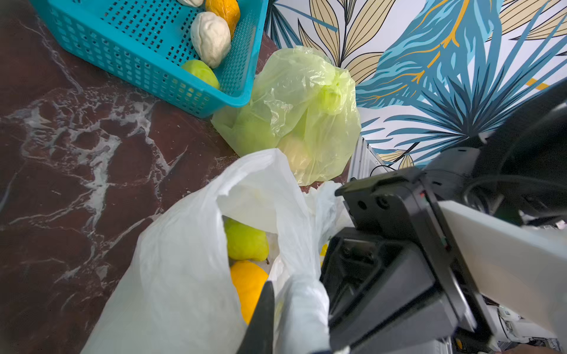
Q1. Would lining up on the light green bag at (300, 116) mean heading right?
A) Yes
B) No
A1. A)

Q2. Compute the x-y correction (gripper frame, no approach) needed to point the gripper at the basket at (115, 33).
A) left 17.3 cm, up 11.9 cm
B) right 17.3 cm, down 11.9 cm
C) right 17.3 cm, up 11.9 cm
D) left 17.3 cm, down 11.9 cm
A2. A)

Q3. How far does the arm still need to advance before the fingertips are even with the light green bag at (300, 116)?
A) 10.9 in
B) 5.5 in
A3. A)

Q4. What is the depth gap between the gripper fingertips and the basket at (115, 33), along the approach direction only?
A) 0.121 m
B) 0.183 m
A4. B)

